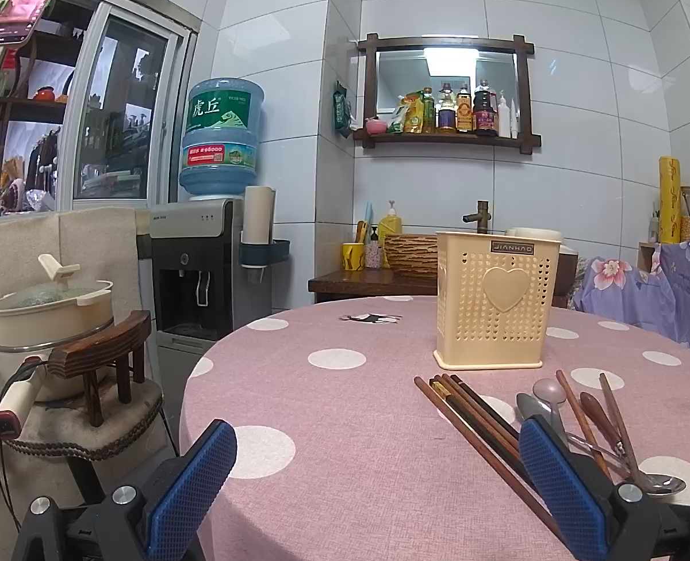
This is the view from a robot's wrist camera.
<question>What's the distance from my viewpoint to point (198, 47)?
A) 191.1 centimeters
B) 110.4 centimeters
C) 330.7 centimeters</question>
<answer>B) 110.4 centimeters</answer>
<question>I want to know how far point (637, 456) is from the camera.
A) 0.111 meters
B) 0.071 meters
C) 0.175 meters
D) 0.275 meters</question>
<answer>C) 0.175 meters</answer>
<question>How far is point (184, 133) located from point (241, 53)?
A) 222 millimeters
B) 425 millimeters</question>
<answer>B) 425 millimeters</answer>
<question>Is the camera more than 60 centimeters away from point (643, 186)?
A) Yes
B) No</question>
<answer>A) Yes</answer>
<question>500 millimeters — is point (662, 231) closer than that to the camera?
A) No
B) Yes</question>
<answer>A) No</answer>
